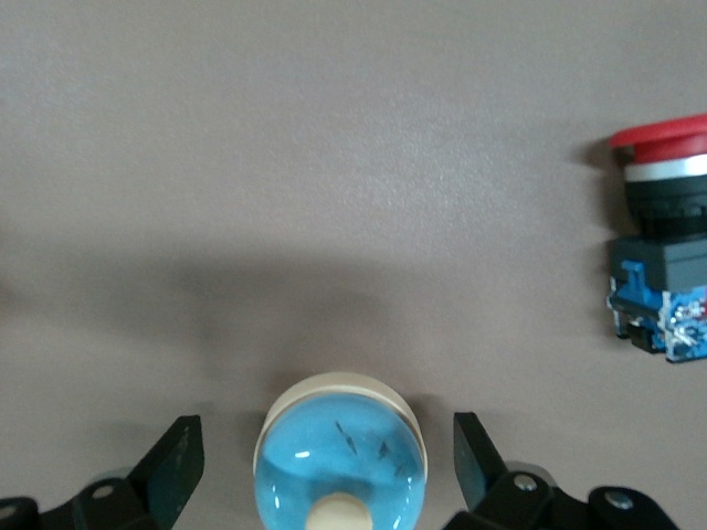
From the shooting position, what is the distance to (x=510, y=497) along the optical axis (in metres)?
0.099

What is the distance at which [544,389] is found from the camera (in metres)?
0.165

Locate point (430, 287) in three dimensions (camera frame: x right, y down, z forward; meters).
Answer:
(0.028, 0.008, 0.161)

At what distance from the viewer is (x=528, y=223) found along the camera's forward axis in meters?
0.159

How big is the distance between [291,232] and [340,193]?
23 millimetres

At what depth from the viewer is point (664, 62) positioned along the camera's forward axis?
15.3 centimetres

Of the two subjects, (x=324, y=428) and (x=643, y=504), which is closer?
(x=643, y=504)

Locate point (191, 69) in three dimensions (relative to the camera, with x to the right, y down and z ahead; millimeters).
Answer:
(-58, -70, 150)

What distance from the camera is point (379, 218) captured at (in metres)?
0.157

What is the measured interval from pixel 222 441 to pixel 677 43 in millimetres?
224

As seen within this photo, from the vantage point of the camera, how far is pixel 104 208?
15.5 centimetres

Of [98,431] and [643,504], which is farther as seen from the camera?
[98,431]

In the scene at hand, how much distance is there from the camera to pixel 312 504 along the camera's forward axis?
12.9 cm

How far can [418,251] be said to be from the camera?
0.159m

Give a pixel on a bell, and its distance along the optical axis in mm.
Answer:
[340,457], 131 mm

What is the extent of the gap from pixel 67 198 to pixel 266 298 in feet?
0.265

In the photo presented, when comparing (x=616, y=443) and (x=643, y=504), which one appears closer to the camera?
(x=643, y=504)

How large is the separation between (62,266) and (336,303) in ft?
0.335
